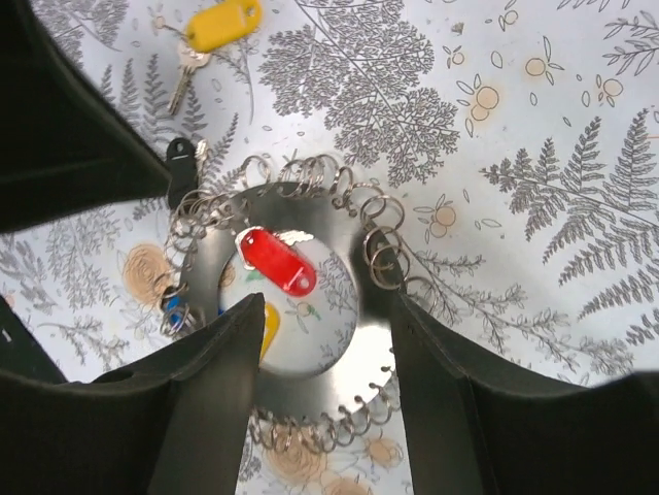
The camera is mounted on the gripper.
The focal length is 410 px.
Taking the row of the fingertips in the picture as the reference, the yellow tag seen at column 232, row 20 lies above it.
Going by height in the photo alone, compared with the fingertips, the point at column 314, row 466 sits lower.
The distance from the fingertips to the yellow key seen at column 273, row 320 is 97 mm.
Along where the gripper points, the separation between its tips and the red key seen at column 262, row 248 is 69 mm.
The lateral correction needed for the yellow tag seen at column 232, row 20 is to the left.
